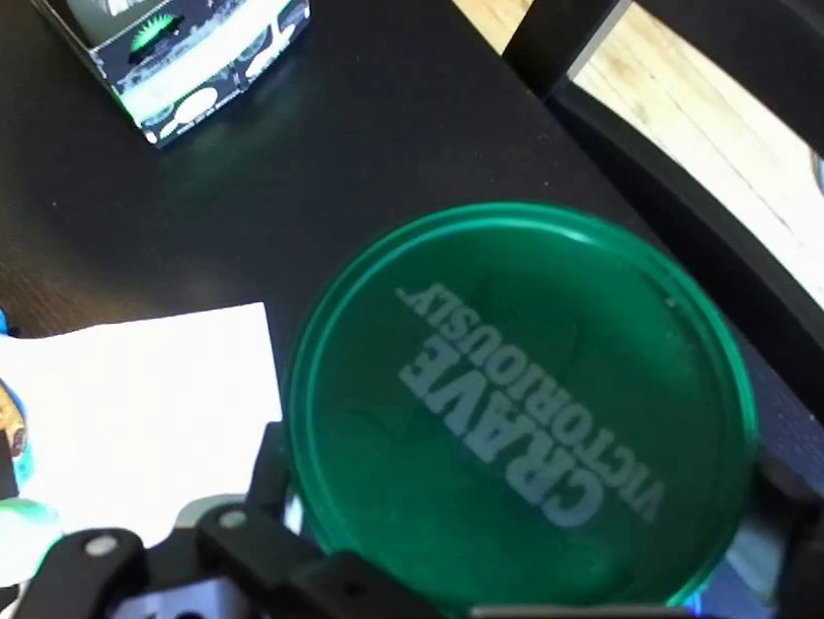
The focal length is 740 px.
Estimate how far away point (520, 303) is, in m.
0.149
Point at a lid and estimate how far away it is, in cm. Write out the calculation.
Location: (516, 396)
Edges: (288, 410), (753, 401)
Apparent size = √((753 - 288)² + (410 - 401)²) = 465 px
True size ≈ 8.7 cm
Distance = focal length · true size / apparent size = 740 · 8.7 / 465 = 13.8 cm
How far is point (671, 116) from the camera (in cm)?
128.4
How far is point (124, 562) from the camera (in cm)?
10.8
